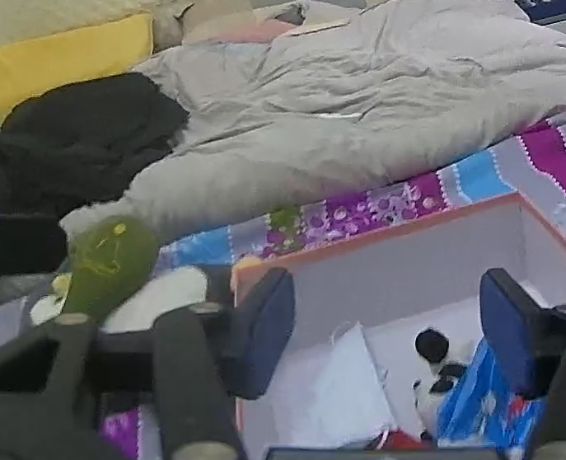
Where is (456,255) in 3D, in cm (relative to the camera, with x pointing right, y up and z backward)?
(18.3, -2.9, -63.3)

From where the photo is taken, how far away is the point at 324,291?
25.26 inches

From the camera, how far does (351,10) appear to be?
57.65 inches

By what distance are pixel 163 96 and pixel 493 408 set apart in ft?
3.100

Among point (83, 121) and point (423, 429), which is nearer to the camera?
point (423, 429)

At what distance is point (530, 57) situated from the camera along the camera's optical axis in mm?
1111

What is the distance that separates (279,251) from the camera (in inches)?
33.16

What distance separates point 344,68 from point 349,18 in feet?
0.904

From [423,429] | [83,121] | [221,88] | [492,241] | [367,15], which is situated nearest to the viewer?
[423,429]

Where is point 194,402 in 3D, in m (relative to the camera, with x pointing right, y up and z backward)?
(-0.011, -0.021, -0.073)

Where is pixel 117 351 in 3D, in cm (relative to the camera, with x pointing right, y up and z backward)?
(-2.5, -1.9, -9.0)

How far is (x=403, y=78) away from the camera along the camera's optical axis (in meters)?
1.094

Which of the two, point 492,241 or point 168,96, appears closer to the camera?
point 492,241

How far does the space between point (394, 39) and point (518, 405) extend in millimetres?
1021

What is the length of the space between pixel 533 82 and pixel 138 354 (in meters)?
1.066

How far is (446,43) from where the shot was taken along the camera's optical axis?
1222 mm

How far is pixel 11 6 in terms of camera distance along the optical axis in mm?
1904

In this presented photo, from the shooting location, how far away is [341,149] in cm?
88.5

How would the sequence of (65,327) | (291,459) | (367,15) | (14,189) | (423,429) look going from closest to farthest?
1. (291,459)
2. (65,327)
3. (423,429)
4. (14,189)
5. (367,15)

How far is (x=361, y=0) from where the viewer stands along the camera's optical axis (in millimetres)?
1679

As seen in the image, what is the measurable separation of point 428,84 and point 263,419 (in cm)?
72.8

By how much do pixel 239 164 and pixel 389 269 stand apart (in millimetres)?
334

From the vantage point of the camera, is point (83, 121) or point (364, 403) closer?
point (364, 403)
